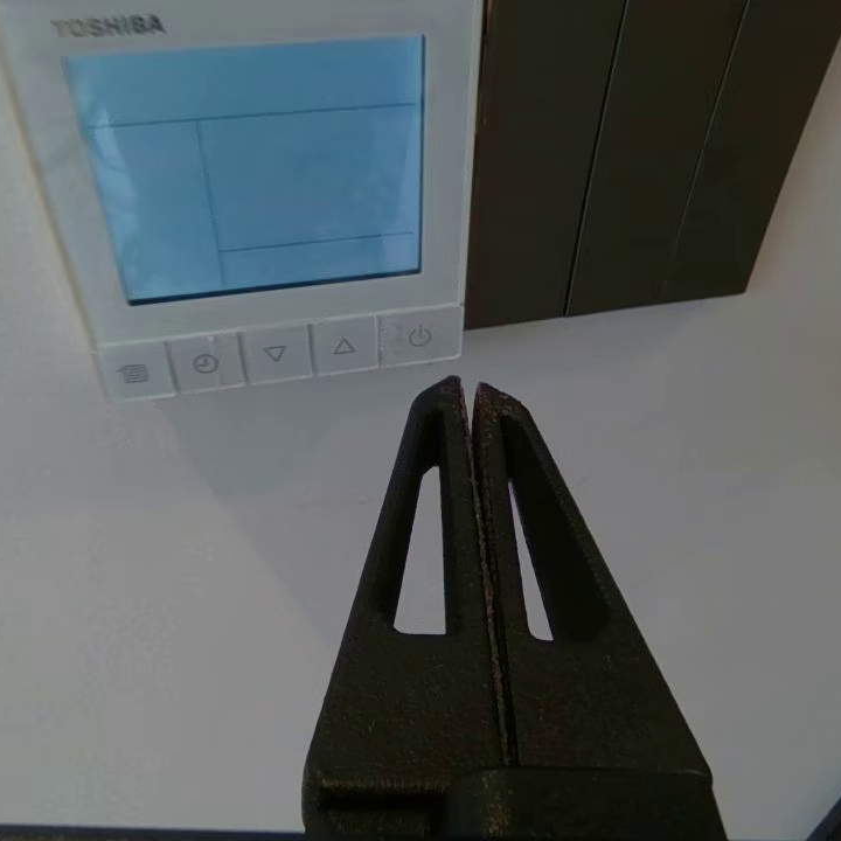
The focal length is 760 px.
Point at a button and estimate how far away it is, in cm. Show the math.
Location: (345, 340)
Opposite edges: (312, 349), (377, 342)
Size in pixels = sqrt((377 - 312)**2 + (349 - 342)**2) = 65 px
Real size ~ 1.6 cm
Depth = focal length * real size / size in pixels = 760 * 1.6 / 65 = 18.7 cm
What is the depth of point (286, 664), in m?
0.271
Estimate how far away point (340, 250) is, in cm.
16.7
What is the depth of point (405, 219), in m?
0.167
